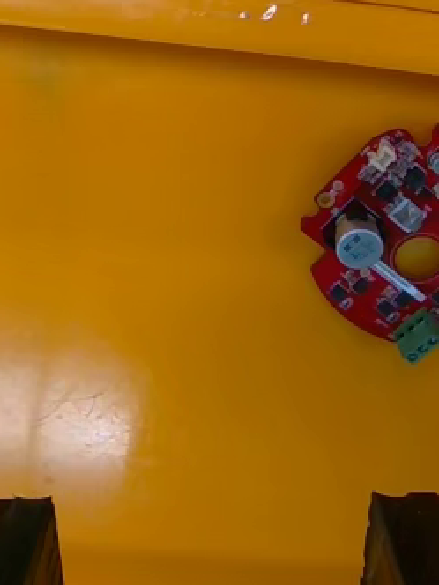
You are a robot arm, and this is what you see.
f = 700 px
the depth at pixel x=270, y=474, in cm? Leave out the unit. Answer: 31.0
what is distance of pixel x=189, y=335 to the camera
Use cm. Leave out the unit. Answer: 27.8
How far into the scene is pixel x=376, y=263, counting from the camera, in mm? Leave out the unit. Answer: 256
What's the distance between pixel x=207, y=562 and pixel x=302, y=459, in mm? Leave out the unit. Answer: 70
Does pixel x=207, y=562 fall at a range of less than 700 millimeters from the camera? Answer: yes
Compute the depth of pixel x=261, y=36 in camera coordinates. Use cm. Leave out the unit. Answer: 16.5
